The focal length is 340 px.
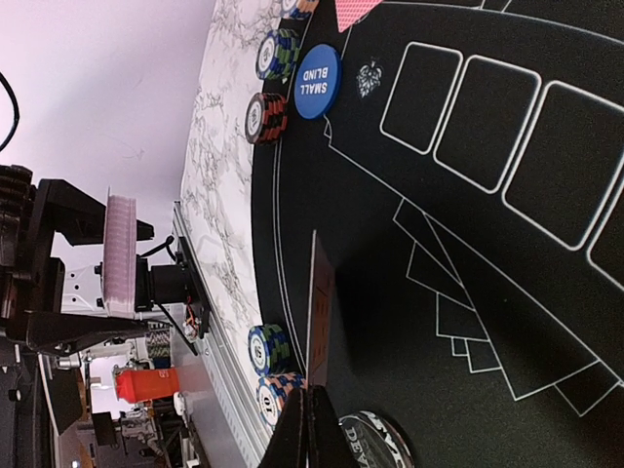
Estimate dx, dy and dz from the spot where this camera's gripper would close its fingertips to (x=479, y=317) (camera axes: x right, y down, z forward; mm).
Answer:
(62, -21, 15)

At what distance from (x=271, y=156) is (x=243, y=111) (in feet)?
0.307

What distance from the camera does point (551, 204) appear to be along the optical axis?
0.085 metres

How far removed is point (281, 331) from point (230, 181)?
17.7 cm

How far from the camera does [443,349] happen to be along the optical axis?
0.400 feet

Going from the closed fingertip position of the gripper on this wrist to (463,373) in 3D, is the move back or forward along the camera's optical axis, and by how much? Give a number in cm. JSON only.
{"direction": "forward", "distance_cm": 1.8}

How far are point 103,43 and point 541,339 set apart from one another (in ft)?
2.154

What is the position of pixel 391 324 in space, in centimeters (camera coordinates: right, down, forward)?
(4.0, 4.3, 14.7)

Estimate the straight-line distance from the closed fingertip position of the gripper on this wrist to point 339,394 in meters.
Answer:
0.099

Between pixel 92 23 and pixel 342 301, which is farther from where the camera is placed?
pixel 92 23

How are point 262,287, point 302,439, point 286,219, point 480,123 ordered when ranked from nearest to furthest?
point 302,439
point 480,123
point 286,219
point 262,287

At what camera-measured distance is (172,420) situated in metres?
2.787

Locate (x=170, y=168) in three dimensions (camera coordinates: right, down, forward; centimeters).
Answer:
(-27.0, -12.7, 63.3)

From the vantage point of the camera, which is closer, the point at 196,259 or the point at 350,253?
the point at 350,253

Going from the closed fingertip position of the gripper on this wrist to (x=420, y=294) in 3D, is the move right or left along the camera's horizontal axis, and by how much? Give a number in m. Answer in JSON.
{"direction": "right", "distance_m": 0.048}

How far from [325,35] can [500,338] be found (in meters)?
0.193

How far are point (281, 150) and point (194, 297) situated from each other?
31.5 centimetres

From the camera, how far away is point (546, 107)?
83mm

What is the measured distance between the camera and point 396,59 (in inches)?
5.51

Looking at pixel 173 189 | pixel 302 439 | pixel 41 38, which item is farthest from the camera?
pixel 173 189

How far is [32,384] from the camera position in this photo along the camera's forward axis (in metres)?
3.586

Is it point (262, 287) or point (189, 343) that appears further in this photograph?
point (189, 343)

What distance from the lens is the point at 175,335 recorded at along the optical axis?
732 mm

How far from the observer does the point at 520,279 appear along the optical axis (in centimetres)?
9.5

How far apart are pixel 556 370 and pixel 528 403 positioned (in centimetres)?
1.6

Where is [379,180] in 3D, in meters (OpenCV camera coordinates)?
(0.035, -0.024, 0.154)

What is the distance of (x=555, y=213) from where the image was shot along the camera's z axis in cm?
8.4
